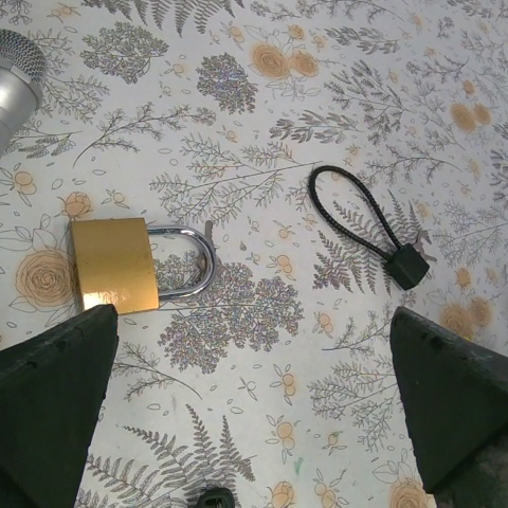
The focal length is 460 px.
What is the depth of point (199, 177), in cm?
36.8
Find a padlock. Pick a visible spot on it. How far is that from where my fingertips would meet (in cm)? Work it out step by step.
Where the fingertips would meet: at (249, 316), depth ≈ 14.9 cm
Padlock: at (112, 248), depth ≈ 30.3 cm
Forward = object depth - fingertip depth = 30.3 - 14.9 = 15.4 cm
Right of the fingertips ≈ -9.3 cm
Down from the fingertips ≈ -2.6 cm
Straight-line distance = sqrt(forward^2 + right^2 + down^2) = sqrt(15.4^2 + (-9.3)^2 + (-2.6)^2) = 18.2 cm
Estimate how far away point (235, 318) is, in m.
0.346
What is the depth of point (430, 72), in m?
0.547
